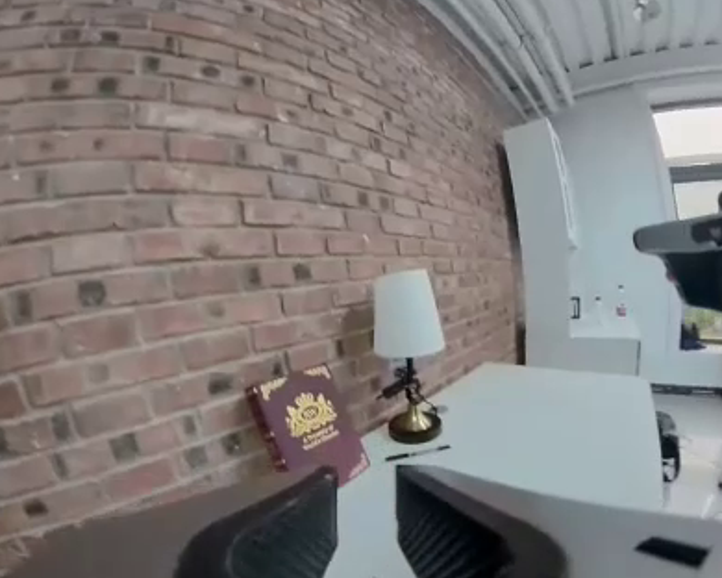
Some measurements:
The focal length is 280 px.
How far away does point <443, 404> sit from the point where this was shot, in cm? Roughly is fine.
Somewhere near 77 centimeters.
Which one is more in the foreground, point <384, 138> or point <598, 191>?
Point <384, 138>.
Point <250, 160> and point <384, 138>: distance, in cm? Roughly is fine.
Just about 43 centimeters.
How far do you reckon point <443, 404> is from point <219, 130>, in cm? Roughly is fine.
About 87 centimeters.
